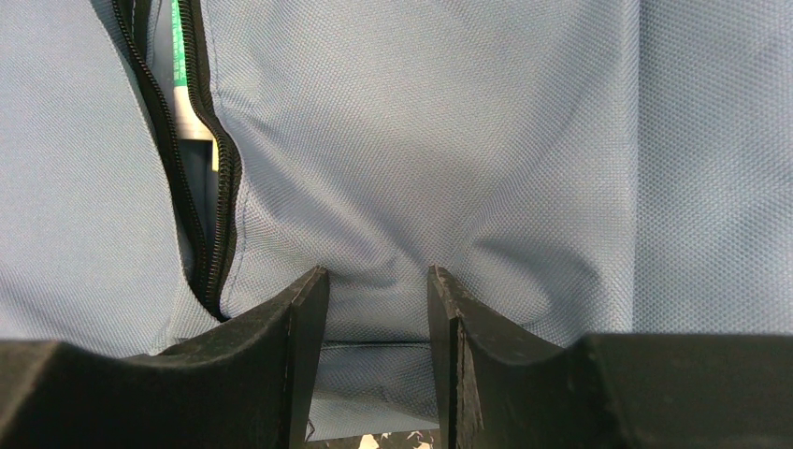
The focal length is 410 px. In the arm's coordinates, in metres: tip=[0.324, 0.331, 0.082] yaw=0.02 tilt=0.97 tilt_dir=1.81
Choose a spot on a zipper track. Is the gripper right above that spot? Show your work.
Zipper track: pixel (152, 95)
Where the gripper would land: (377, 276)
Offset right in the image ≈ -0.090 m
Offset up in the image ≈ 0.073 m
Image right, in the arm's axes = (cos(yaw), sin(yaw)) = (cos(0.02), sin(0.02)) = (1.000, 0.020)
Image up, in the arm's axes = (-sin(yaw), cos(yaw)) = (-0.020, 1.000)
Move = offset right × image right + offset up × image up = -0.090 × (1.000, 0.020) + 0.073 × (-0.020, 1.000) = (-0.091, 0.071) m
Goal = tip + move = (0.324, 0.331) + (-0.091, 0.071) = (0.233, 0.402) m
Distance to move = √((-0.091)² + 0.071²) = 0.115 m
Lined up (within 0.02 m)? 0.115 ≥ 0.02, so no
